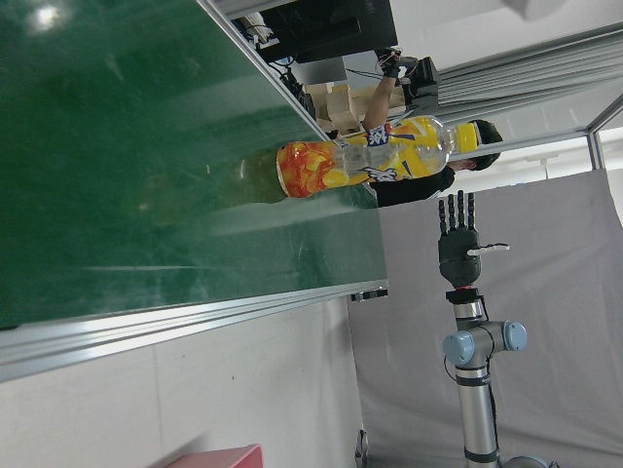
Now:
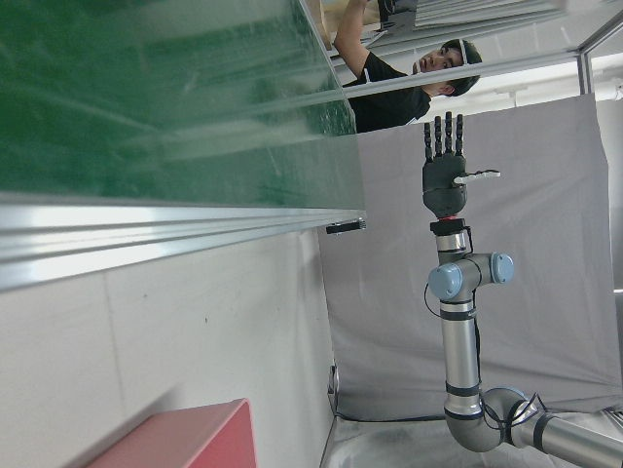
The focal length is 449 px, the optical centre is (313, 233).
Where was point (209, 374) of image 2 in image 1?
[234, 426]
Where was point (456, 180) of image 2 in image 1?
[469, 253]
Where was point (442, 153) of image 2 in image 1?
[456, 227]
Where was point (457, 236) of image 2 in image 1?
[472, 305]
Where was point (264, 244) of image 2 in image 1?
[289, 311]
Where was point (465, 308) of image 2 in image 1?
[479, 374]
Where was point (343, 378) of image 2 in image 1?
[372, 443]
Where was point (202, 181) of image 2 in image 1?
[213, 288]
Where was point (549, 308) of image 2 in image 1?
[576, 377]
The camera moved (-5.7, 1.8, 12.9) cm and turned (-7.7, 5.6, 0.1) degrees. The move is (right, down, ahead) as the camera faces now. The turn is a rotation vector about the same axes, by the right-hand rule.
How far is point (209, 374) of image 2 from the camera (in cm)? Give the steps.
Same point in image 1: (234, 426)
Lens distortion: small
With the camera's turn undone = (234, 426) rotated by (7.7, -5.6, -0.1) degrees = (193, 361)
Disparity in x = 193 - 209 = -16 px
Pixels from centre = 193 - 313 = -120 px
Depth = (focal length * move right - pixels from centre * move ahead) / disparity = (449 * (-5.7) - (-120) * 12.9) / (-16) = (-2559.3 - (-1548)) / (-16) = -1011.3 / (-16) = 63.2 cm
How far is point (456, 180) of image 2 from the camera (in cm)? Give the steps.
Same point in image 1: (469, 253)
Lens distortion: small
With the camera's turn undone = (469, 253) rotated by (7.7, -5.6, -0.1) degrees = (422, 193)
Disparity in x = 422 - 456 = -34 px
Pixels from centre = 422 - 313 = 109 px
Depth = (focal length * move right - pixels from centre * move ahead) / disparity = (449 * (-5.7) - 109 * 12.9) / (-34) = (-2559.3 - 1406.1) / (-34) = -3965.4 / (-34) = 116.6 cm
